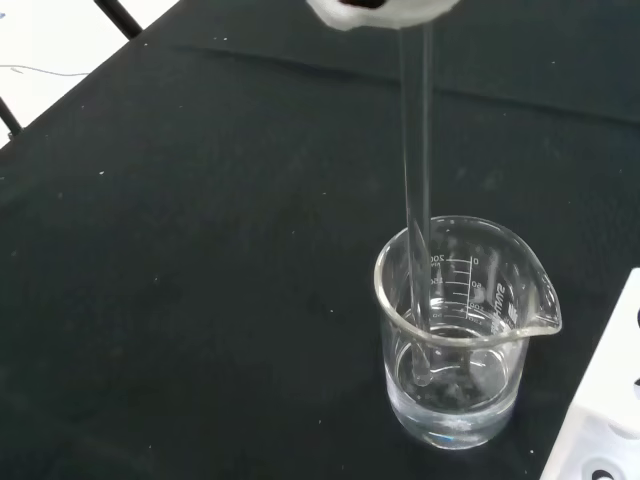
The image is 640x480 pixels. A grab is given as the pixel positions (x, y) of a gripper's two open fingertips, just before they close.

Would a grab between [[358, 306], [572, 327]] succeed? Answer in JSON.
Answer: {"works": true}

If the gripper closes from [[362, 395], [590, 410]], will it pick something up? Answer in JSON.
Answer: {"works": false, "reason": "slips"}

